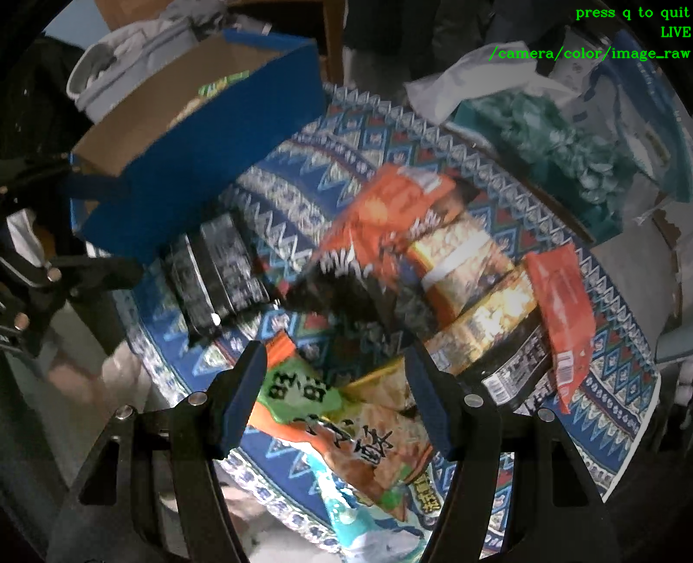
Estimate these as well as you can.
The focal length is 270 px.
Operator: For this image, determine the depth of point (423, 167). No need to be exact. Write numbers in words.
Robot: twenty-six centimetres
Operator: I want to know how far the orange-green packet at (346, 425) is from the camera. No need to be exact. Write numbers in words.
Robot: fourteen centimetres
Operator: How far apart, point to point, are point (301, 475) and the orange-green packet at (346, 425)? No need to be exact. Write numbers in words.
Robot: nine centimetres
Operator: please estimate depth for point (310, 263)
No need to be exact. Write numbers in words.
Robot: nineteen centimetres
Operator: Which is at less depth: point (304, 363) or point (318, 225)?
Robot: point (304, 363)
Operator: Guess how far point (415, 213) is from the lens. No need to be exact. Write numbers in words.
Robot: eighteen centimetres
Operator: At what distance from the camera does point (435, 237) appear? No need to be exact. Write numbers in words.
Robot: twenty centimetres
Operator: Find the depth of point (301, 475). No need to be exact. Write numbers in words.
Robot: seventeen centimetres
